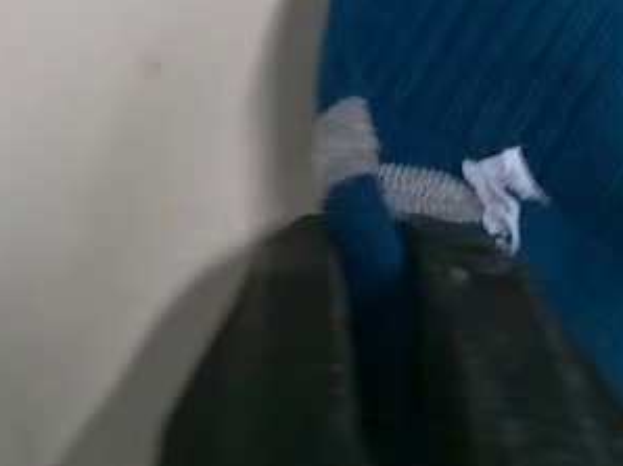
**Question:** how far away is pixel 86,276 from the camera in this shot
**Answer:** roughly 93 mm

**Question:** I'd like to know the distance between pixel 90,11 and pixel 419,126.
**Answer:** roughly 43 mm

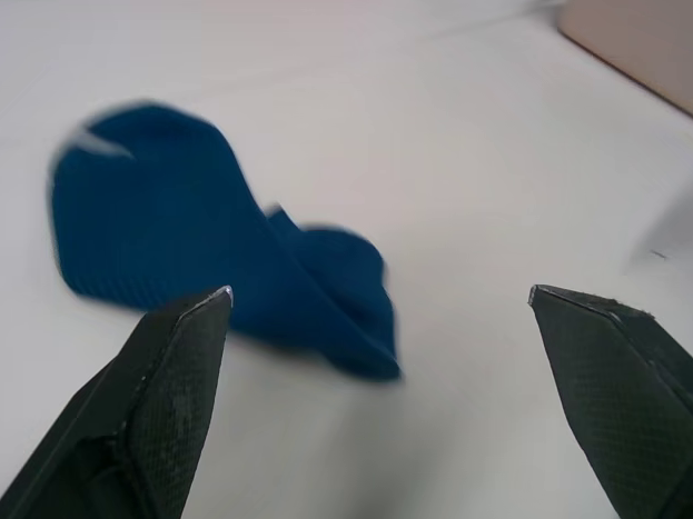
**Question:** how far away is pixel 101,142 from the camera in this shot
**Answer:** roughly 180 mm

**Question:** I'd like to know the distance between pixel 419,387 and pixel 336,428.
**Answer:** roughly 35 mm

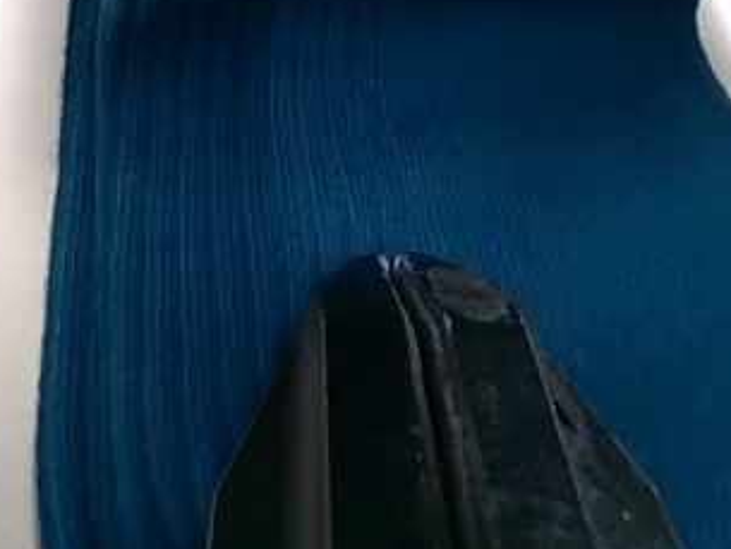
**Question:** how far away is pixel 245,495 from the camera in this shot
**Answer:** roughly 67 mm

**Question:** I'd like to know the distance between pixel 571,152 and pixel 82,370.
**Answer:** roughly 64 mm

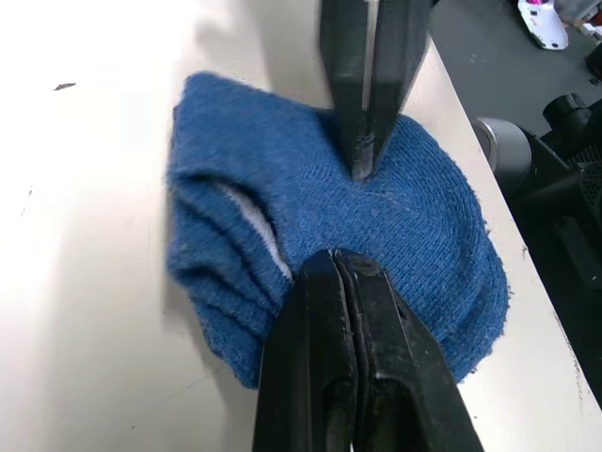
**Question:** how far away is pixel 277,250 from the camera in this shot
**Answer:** roughly 90 mm

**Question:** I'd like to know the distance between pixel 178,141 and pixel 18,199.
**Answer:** roughly 60 mm

